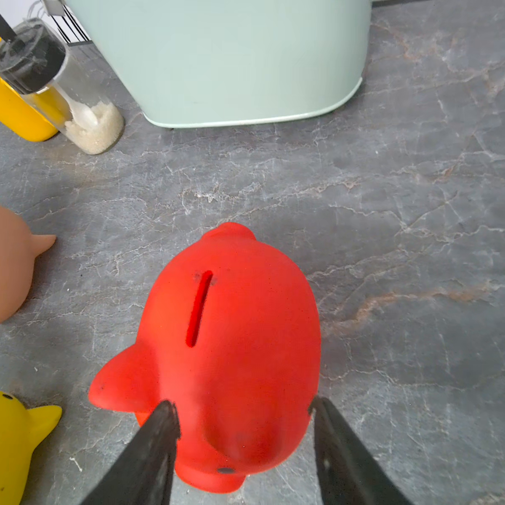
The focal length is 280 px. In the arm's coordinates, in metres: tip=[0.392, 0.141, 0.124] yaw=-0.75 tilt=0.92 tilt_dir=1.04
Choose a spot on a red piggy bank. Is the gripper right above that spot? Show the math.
Red piggy bank: pixel (224, 354)
Where the gripper would land: (254, 410)
Offset right in the image ≈ -0.011 m
Offset up in the image ≈ 0.018 m
Image right, in the arm's axes = (cos(yaw), sin(yaw)) = (cos(-0.75), sin(-0.75)) = (0.732, -0.682)
Image up, in the arm's axes = (-sin(yaw), cos(yaw)) = (0.682, 0.732)
Move = offset right × image right + offset up × image up = -0.011 × (0.732, -0.682) + 0.018 × (0.682, 0.732) = (0.004, 0.021) m
New position = tip + move = (0.392, 0.141) + (0.004, 0.021) = (0.396, 0.162) m
Distance to move = √(0.004² + 0.021²) = 0.021 m
Lined up (within 0.02 m)? 0.021 ≥ 0.02, so no
